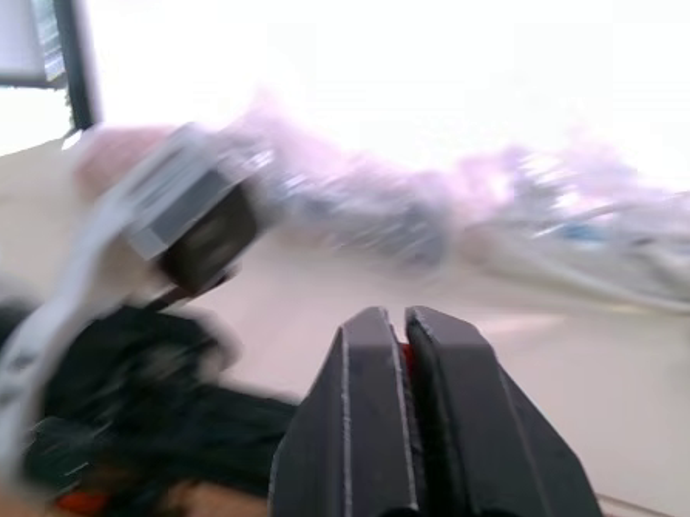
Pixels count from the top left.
<question>In this picture, how far from the camera is the spot at [621, 264] in centimeters? Reply in plain English.</question>
<answer>The depth is 46.5 cm.</answer>
<question>In this picture, how far from the camera is the spot at [368, 361] in centimeters? Reply in plain English.</question>
<answer>The depth is 7.4 cm.</answer>
<question>In this picture, how far from the camera is the spot at [460, 381] in centimeters? Reply in plain English.</question>
<answer>The depth is 7.1 cm.</answer>
<question>In this picture, how far from the camera is the spot at [199, 349] in centimeters? Reply in plain English.</question>
<answer>The depth is 16.9 cm.</answer>
<question>In this picture, how far from the camera is the spot at [309, 435] in centimeters? Reply in plain English.</question>
<answer>The depth is 6.7 cm.</answer>
